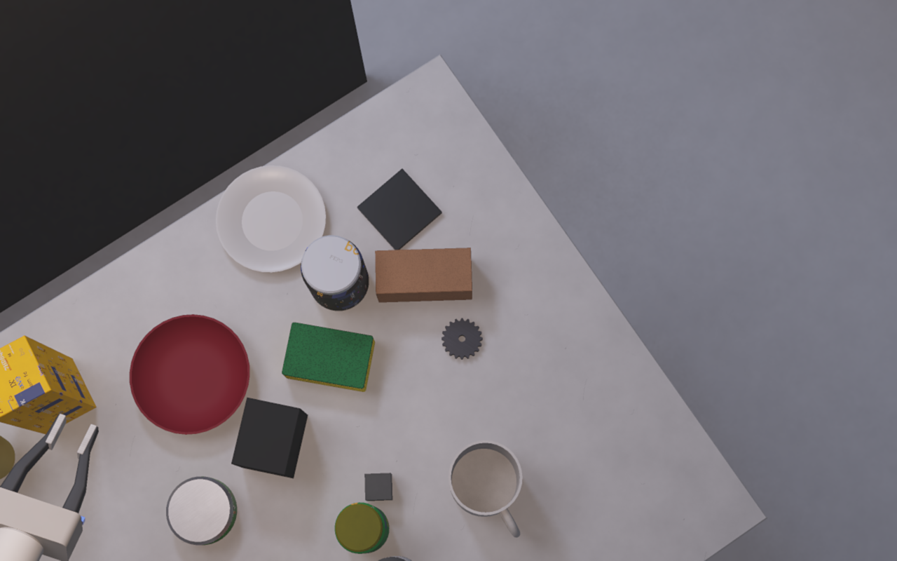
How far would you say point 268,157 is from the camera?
8.463 ft

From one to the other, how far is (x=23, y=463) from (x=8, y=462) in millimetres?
289

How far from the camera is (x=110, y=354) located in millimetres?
1681

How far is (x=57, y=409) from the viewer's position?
157.3 cm

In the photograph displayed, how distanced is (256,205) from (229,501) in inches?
15.42

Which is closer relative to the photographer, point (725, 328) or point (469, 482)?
point (469, 482)

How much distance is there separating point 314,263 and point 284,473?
0.260 m

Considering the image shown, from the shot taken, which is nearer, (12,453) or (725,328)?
(12,453)

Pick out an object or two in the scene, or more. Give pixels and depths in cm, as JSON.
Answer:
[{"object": "box", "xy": [423, 275], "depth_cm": 163.5}]

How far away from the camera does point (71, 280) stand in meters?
2.533

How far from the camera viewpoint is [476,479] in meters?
1.639

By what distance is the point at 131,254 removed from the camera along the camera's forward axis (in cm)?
170.8

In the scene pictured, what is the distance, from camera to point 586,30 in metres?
2.627

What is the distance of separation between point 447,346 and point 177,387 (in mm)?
355

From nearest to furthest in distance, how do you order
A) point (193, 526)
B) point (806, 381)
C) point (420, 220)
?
1. point (193, 526)
2. point (420, 220)
3. point (806, 381)

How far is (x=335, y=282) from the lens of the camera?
5.185ft

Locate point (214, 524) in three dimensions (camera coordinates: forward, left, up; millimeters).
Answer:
(1601, 293, -305)

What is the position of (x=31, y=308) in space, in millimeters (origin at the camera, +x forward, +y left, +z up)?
(2522, 820, -56)
